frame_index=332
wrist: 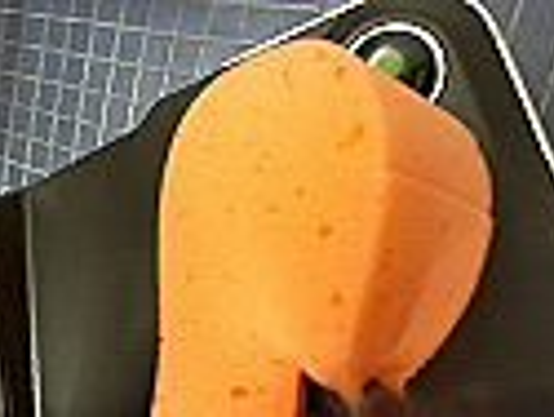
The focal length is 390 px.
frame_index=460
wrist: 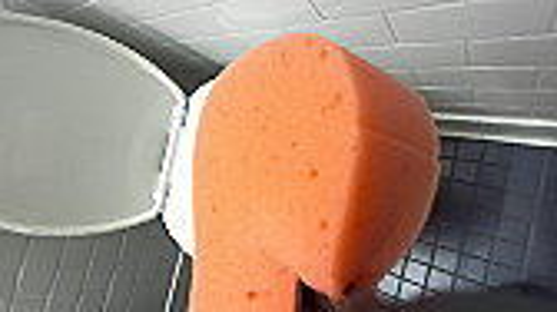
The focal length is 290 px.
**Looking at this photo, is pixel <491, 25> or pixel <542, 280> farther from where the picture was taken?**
Pixel <542, 280>

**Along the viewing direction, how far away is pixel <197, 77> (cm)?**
97.4 cm

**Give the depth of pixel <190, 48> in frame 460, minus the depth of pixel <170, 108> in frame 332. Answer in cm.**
48.3 cm

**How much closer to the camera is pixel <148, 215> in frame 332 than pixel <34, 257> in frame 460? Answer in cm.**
43.6 cm

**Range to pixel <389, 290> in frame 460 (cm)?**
71.0 cm

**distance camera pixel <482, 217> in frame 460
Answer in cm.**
62.8 cm

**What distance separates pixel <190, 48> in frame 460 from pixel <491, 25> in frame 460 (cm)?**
63.7 cm

